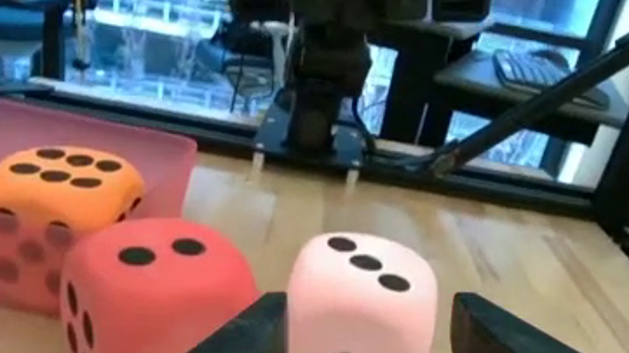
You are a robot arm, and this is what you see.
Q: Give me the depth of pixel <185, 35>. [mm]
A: 3180 millimetres
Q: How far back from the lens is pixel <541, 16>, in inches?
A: 131 inches
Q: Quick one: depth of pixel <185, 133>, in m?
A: 0.67 metres
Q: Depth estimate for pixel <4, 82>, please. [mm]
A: 721 millimetres
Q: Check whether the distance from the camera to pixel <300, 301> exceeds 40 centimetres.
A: No
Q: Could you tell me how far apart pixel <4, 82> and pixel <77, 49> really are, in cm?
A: 192 centimetres
